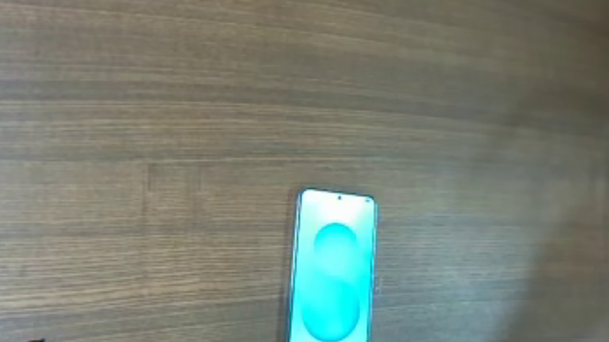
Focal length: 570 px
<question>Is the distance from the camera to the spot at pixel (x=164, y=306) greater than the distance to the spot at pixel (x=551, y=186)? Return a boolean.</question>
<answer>false</answer>
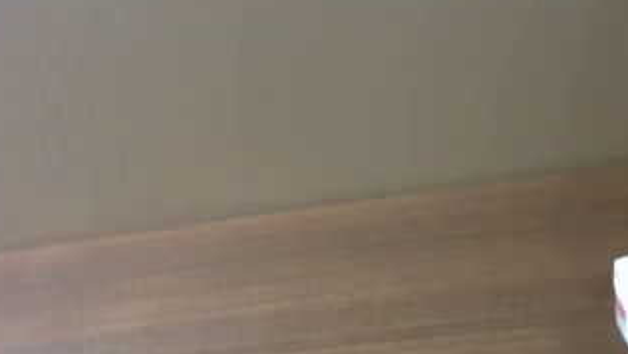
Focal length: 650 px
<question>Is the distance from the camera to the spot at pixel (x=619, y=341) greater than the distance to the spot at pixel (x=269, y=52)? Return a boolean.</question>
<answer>false</answer>
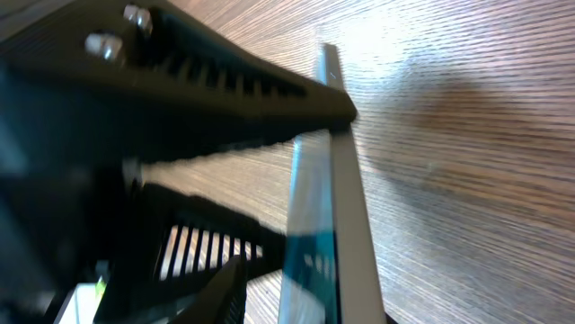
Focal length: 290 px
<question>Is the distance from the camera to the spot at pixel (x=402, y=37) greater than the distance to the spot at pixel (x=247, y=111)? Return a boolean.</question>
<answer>true</answer>
